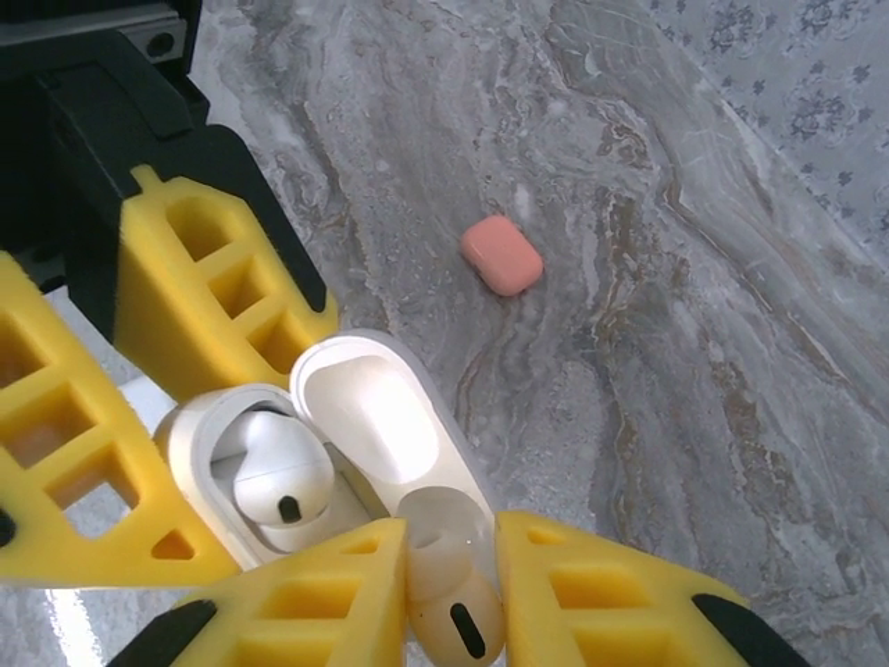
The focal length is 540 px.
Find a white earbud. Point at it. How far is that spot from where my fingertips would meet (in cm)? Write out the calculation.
Where the fingertips would meet: at (453, 539), depth ≈ 9.4 cm
White earbud: at (285, 473), depth ≈ 8.2 cm
Ahead = object depth − fingertip depth = 8.2 − 9.4 = -1.2 cm
Right of the fingertips ≈ -2.6 cm
Down from the fingertips ≈ -1.4 cm
Distance = √(ahead² + right² + down²) = √((-1.2)² + (-2.6)² + (-1.4)²) = 3.2 cm
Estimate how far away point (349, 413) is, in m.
0.092
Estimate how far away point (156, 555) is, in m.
0.083
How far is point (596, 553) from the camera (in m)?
0.074
